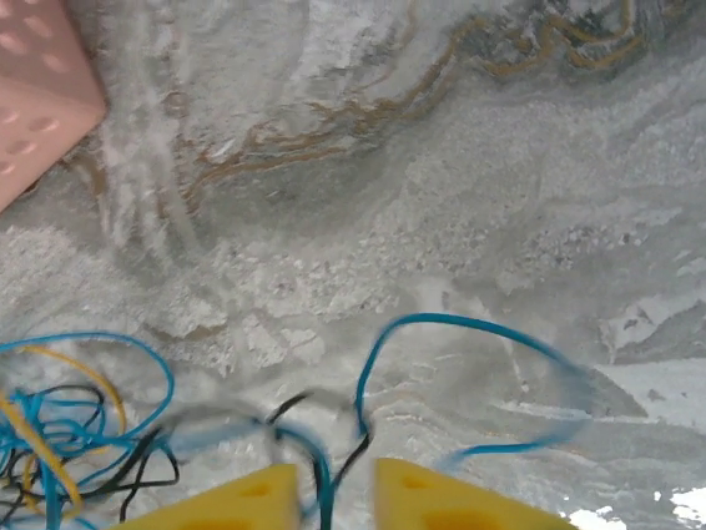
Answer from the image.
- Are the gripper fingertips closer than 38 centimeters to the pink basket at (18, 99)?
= Yes.
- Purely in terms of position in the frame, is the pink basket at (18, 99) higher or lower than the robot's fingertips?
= Higher.
